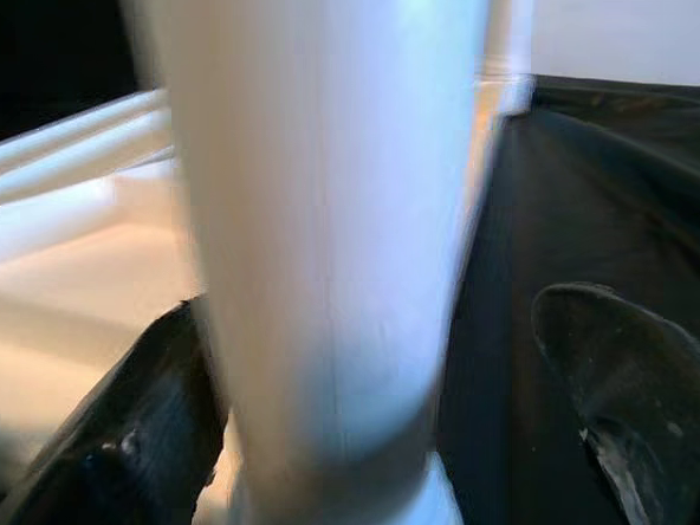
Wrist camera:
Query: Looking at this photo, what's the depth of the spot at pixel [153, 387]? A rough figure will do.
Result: 64 millimetres
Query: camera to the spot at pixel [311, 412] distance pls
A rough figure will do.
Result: 64 millimetres
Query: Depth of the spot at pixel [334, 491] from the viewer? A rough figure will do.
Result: 70 millimetres
